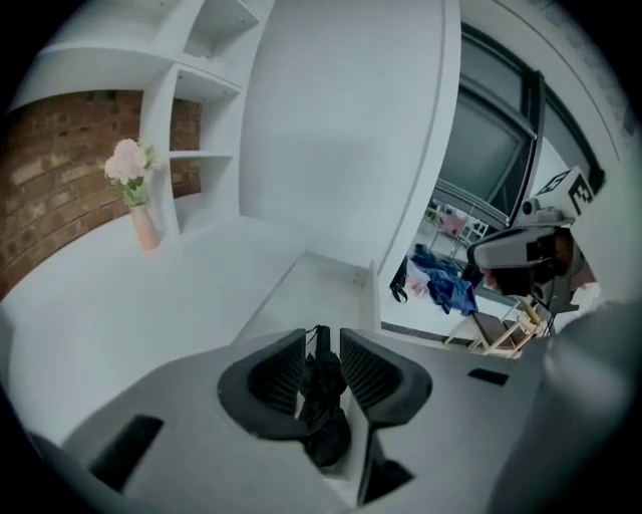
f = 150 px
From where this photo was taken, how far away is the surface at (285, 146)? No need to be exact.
The camera is 69 cm from the surface at (285, 146).

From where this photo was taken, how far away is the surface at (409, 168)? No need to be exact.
The camera is 61 cm from the surface at (409, 168).

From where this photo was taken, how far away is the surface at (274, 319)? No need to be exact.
The camera is 36 cm from the surface at (274, 319).

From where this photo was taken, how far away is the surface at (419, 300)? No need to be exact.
The camera is 102 cm from the surface at (419, 300).

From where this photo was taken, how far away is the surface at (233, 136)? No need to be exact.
The camera is 42 cm from the surface at (233, 136).

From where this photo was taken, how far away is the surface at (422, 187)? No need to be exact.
The camera is 62 cm from the surface at (422, 187).

